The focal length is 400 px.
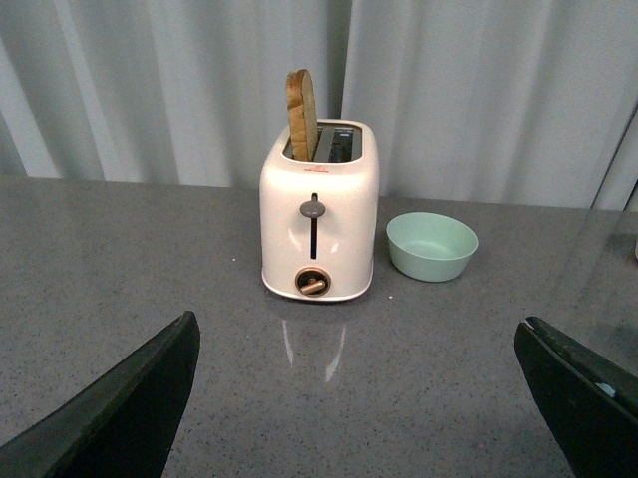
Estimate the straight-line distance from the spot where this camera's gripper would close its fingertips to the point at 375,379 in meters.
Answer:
0.303

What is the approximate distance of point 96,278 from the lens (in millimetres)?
511

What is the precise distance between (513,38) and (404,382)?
0.529m

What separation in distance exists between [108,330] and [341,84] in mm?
484

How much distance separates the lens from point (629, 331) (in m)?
0.447

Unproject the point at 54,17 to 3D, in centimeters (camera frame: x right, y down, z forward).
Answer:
(-40.7, -35.1, 60.8)

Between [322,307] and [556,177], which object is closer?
[322,307]

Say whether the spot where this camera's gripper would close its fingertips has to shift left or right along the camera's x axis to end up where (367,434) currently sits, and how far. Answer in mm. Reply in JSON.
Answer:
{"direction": "right", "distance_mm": 32}

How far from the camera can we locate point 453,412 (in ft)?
1.152

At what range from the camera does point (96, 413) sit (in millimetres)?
65

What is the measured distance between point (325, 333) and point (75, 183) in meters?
0.628

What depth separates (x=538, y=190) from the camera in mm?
716

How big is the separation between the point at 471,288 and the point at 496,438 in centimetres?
21.4

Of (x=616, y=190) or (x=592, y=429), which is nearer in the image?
(x=592, y=429)

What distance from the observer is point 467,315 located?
464mm

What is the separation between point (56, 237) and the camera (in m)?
0.598

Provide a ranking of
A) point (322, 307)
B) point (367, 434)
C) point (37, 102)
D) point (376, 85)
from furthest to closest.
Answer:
point (37, 102) > point (376, 85) > point (322, 307) > point (367, 434)

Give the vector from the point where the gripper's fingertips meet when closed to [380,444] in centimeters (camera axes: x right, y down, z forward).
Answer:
(4.2, 14.3, 22.3)

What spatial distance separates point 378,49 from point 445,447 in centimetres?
53.6

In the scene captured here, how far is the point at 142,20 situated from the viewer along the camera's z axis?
1.985ft

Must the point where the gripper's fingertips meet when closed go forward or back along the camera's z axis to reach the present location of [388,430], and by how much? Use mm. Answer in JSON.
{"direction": "forward", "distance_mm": 234}

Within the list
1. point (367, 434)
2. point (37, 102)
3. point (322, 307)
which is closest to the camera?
point (367, 434)

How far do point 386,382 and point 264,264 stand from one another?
0.612ft

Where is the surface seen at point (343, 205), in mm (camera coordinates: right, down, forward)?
(24, -38, 390)

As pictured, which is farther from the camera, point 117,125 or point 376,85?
point 117,125

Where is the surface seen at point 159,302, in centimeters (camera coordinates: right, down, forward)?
(-19.0, 6.8, 47.1)

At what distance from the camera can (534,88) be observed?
24.49 inches
